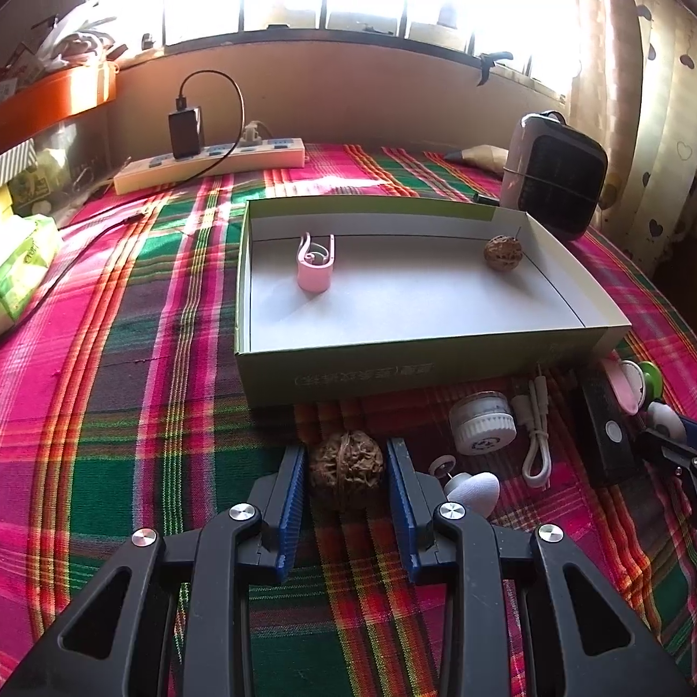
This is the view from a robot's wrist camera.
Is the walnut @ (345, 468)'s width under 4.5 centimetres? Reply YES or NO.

YES

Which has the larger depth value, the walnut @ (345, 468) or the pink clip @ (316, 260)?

The pink clip

